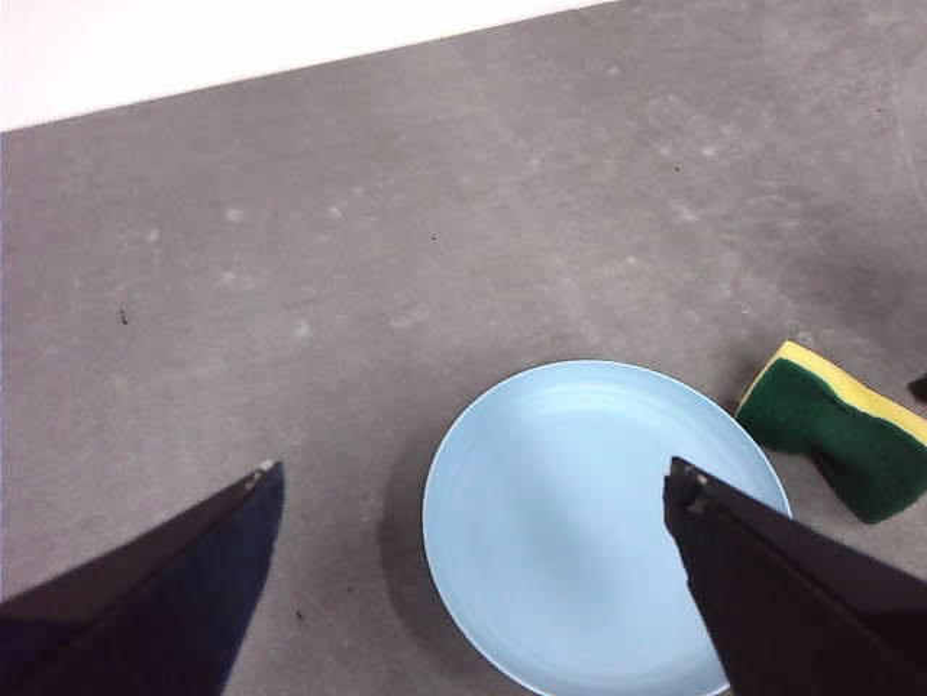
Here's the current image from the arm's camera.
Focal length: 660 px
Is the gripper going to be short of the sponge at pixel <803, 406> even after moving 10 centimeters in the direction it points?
yes

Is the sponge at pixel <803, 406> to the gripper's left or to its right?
right

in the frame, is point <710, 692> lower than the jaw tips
yes

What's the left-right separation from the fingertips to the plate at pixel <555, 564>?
4.5 centimeters right

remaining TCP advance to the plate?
about 18.8 centimeters

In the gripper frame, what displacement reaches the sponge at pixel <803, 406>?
18.8 centimeters right; 9.2 centimeters down; 22.9 centimeters forward

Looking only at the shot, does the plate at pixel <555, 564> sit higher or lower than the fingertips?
lower

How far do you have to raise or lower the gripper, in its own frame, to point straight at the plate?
17.0 centimeters down

